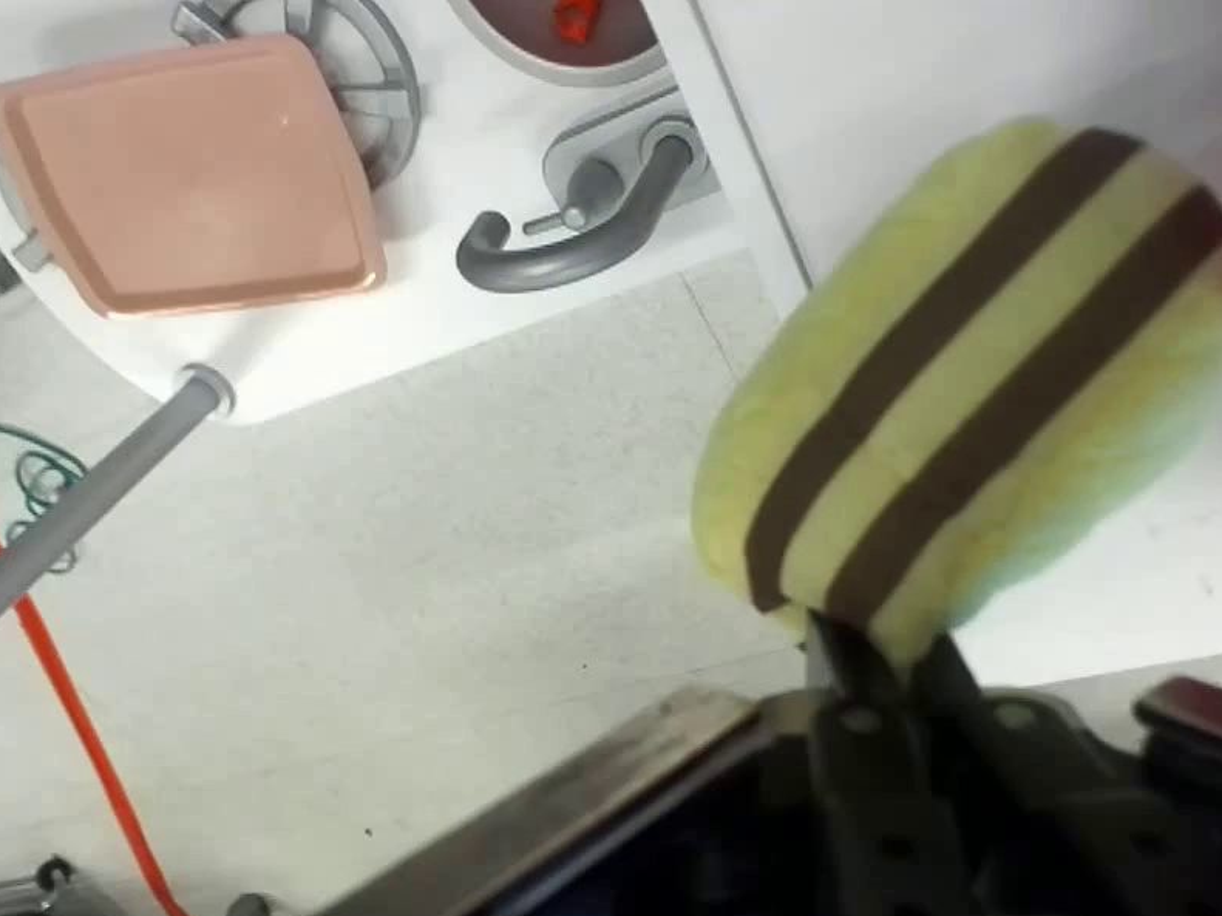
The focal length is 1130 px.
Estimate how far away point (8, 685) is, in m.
1.792
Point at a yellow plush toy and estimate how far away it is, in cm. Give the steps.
Location: (975, 391)
Endpoints: (770, 612), (1185, 172)
Size in pixels = √((1185 - 770)² + (612 - 172)²) = 605 px
Real size ≈ 7.6 cm
Depth = focal length × real size / size in pixels = 1130 × 7.6 / 605 = 14.2 cm
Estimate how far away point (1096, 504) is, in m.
0.138
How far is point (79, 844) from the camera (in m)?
2.045
